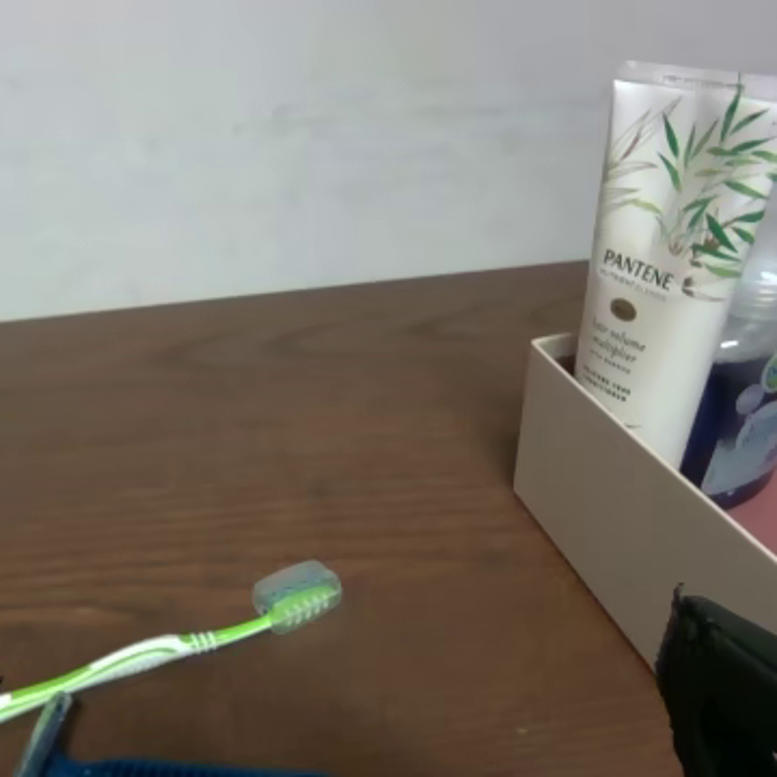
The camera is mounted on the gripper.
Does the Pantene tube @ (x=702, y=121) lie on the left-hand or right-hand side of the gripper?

Confirmed: right.

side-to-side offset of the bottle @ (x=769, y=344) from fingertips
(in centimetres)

That's 19.7 centimetres to the right.

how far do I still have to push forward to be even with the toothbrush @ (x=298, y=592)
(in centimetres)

Something like 17.4 centimetres.

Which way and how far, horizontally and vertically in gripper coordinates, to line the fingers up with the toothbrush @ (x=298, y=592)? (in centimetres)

The gripper should go 0.6 centimetres to the left and 14.9 centimetres down.

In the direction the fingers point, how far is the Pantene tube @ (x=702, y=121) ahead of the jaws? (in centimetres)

18.4 centimetres more.

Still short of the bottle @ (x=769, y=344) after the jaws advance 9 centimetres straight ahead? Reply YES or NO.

YES.

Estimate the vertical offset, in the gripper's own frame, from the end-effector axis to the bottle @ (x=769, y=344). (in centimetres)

The up/down move of the end effector in its own frame that lines it up with the bottle @ (x=769, y=344) is 4.2 centimetres down.

